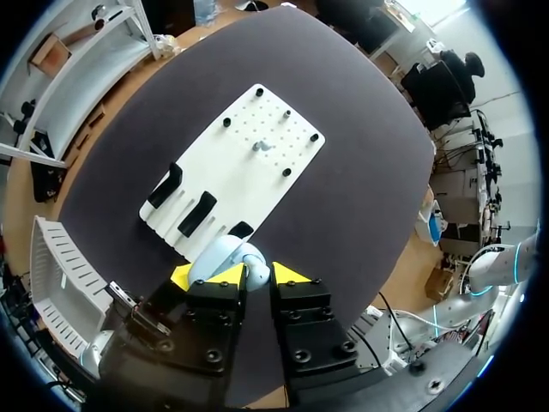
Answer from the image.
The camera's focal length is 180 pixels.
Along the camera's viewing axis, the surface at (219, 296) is 0.071 m out.
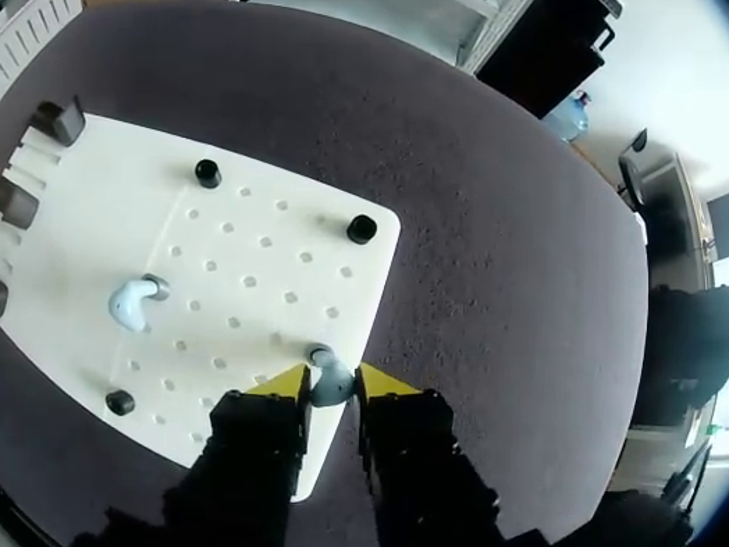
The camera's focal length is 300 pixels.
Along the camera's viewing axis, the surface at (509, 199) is 0.192 m out.
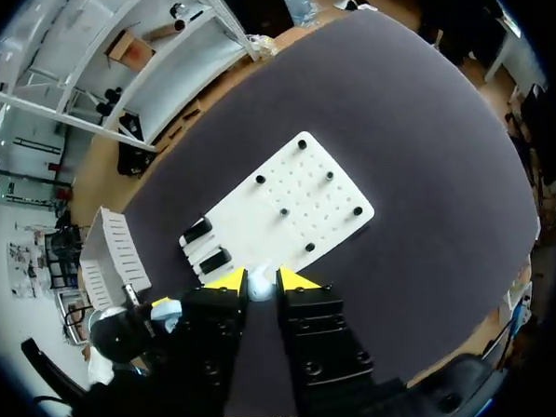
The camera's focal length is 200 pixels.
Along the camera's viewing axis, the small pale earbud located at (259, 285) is 0.101 m out.
